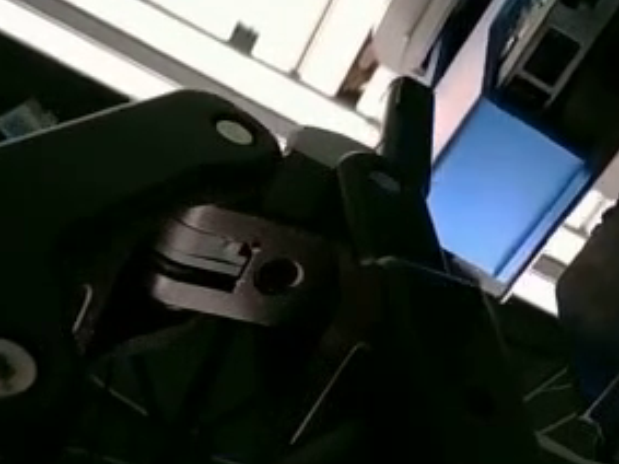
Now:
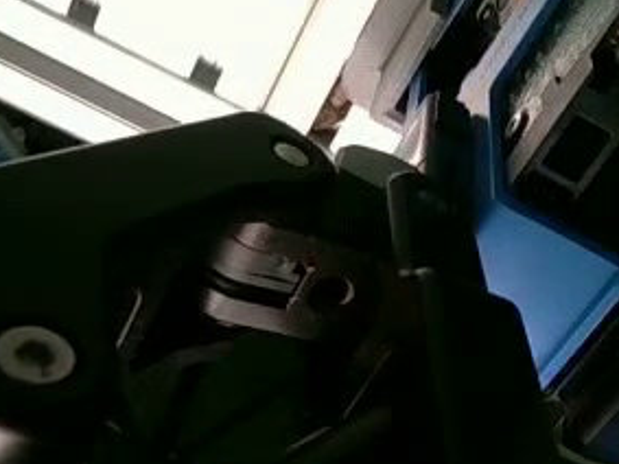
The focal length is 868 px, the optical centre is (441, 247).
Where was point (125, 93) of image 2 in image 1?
[170, 54]
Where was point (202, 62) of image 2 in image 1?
[240, 27]
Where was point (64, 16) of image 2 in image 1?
out of view
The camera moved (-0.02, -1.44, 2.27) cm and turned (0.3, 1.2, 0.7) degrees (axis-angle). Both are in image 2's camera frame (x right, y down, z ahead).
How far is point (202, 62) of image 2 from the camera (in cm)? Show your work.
In image 1: (240, 27)
Lens distortion: small
With the camera's turn undone = (240, 27) rotated by (-0.3, -1.2, -0.7) degrees = (218, 33)
Parallax in y = 33 - 62 = -29 px
Pixels from centre = 33 - 247 = -214 px
Depth = (focal length × move down - pixels from centre × move ahead) / parallax = (868 × (-1.44) - (-214) × 2.27) / (-29) = (-1249.92 - (-485.78)) / (-29) = -764.14 / (-29) = 26.3 cm
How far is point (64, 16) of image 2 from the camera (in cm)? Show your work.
In image 1: out of view, so can't triangulate
Depth ≈ 26.1 cm
